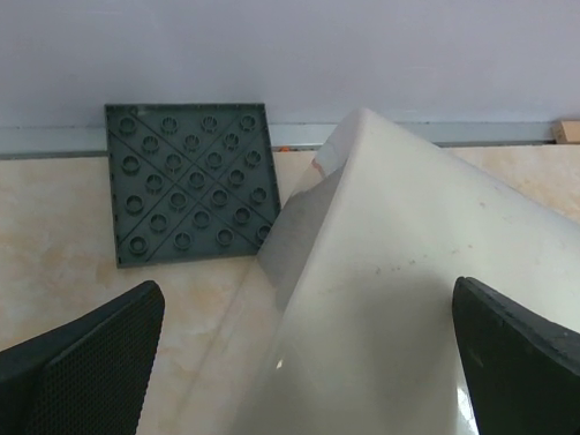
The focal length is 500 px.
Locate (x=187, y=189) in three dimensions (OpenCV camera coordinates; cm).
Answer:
(-8.0, -2.1, 39.3)

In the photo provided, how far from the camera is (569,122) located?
544 millimetres

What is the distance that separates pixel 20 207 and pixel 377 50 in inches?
11.29

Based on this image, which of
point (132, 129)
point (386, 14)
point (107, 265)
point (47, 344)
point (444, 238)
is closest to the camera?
point (47, 344)

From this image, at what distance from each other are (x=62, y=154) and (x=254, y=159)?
149mm

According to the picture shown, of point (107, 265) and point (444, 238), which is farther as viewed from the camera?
point (107, 265)

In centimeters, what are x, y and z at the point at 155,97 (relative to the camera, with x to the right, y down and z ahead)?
(-10.5, -9.3, 39.3)

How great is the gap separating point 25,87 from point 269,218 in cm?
19.8

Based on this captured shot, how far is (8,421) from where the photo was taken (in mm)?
73

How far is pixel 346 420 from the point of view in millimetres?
131

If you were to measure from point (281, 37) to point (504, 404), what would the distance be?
29.7cm

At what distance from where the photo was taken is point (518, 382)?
0.10m

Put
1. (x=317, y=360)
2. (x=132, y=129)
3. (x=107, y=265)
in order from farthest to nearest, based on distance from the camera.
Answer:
1. (x=132, y=129)
2. (x=107, y=265)
3. (x=317, y=360)

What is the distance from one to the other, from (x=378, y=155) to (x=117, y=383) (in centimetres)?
10.5

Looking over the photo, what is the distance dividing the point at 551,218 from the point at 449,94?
30.1cm

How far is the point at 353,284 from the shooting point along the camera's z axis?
0.14 metres

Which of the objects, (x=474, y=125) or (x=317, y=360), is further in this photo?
(x=474, y=125)

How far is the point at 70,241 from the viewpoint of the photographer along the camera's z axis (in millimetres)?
365

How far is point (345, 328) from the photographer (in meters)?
0.14

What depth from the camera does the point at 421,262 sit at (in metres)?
0.15

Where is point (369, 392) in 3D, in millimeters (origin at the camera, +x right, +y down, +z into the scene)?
(22, 47, 133)

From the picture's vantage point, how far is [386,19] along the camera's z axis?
34.6 cm

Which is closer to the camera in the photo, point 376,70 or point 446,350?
point 446,350
